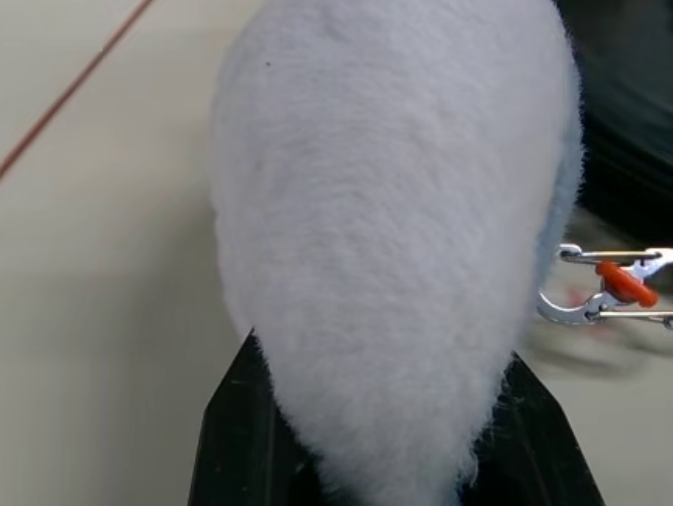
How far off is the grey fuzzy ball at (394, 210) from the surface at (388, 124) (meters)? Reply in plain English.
My estimate is 0.009 m.
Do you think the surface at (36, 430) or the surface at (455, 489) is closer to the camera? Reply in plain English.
Looks like the surface at (455, 489).
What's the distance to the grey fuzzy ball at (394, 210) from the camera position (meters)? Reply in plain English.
Around 0.060 m.
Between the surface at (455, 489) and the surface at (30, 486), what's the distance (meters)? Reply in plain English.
About 0.080 m apart.
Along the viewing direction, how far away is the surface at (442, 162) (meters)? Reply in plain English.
It's about 0.062 m away.
